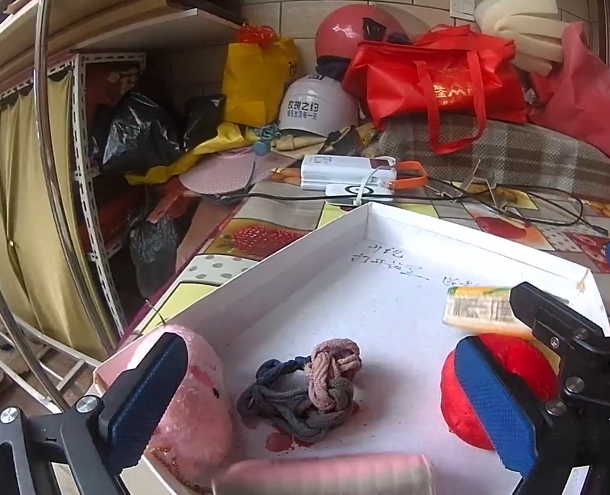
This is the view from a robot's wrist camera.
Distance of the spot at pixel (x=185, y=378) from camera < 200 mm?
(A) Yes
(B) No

(A) Yes

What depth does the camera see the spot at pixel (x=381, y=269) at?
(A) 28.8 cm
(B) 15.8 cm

(A) 28.8 cm

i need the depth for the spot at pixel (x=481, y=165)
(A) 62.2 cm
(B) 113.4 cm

(A) 62.2 cm

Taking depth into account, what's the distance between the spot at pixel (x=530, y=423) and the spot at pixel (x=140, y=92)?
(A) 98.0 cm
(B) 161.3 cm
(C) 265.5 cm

(A) 98.0 cm

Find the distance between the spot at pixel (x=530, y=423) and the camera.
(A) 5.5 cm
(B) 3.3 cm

(A) 5.5 cm

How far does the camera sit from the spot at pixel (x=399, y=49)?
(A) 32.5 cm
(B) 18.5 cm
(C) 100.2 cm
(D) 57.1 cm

(D) 57.1 cm

